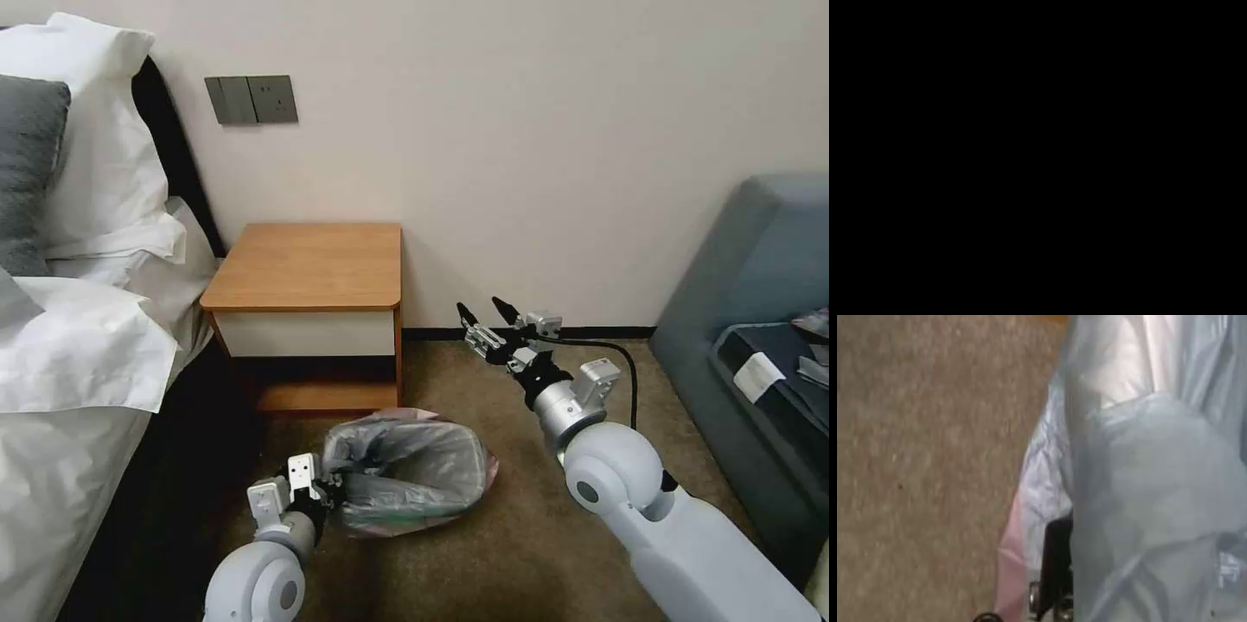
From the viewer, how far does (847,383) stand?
1.309 feet

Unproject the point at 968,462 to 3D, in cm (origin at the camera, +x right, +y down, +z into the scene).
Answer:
(-7.0, -0.4, 40.1)

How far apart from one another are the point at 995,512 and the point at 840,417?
15.4 centimetres

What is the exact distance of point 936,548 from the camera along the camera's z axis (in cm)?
36.9

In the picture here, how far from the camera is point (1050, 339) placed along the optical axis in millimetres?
460

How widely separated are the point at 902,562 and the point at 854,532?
0.045m

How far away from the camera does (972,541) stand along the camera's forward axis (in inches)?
14.89

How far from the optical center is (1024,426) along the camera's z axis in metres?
0.420

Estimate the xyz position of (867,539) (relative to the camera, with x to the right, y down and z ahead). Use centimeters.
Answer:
(-14.9, 4.6, 36.0)

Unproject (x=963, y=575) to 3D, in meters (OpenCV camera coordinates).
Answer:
(-0.069, 0.072, 0.366)

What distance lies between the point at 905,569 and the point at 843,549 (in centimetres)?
5.2

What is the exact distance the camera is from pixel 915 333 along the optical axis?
1.403 feet

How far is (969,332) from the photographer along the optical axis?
43.9cm

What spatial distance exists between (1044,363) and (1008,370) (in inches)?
1.51

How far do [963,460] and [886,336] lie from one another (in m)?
0.120

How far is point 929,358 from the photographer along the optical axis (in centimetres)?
42.4

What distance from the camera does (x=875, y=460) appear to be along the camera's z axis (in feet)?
1.257
